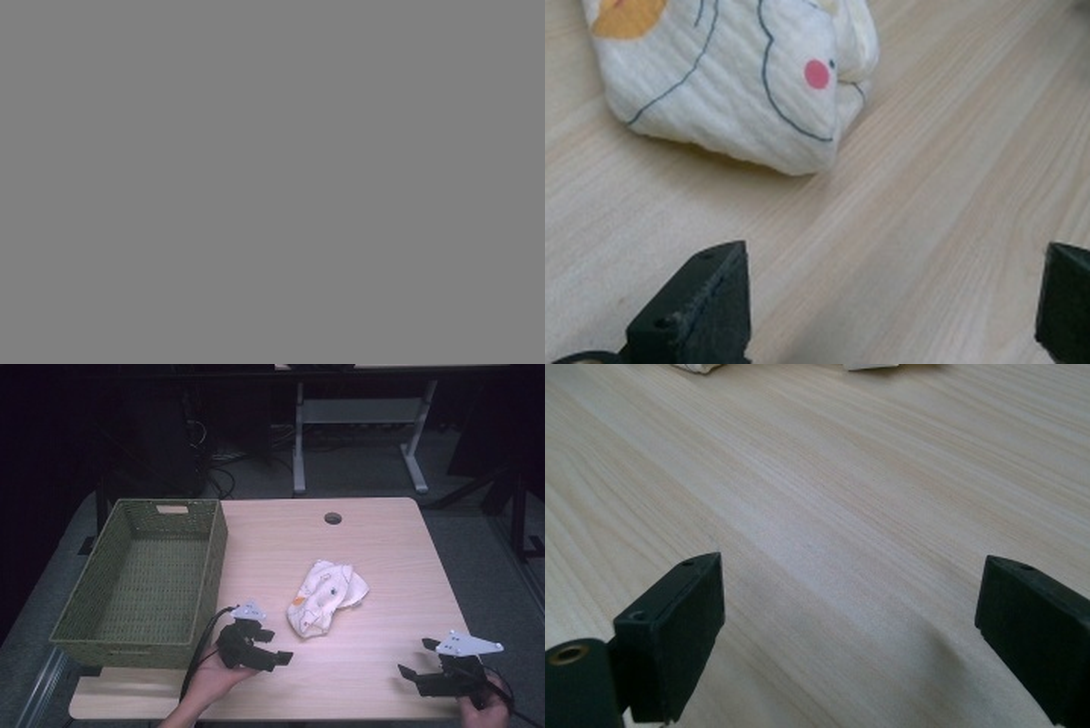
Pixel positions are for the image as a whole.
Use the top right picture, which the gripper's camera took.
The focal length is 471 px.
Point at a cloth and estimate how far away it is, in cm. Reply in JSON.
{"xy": [740, 67], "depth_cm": 14.0}
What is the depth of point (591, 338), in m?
0.127
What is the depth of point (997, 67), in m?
0.246
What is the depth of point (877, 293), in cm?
16.2
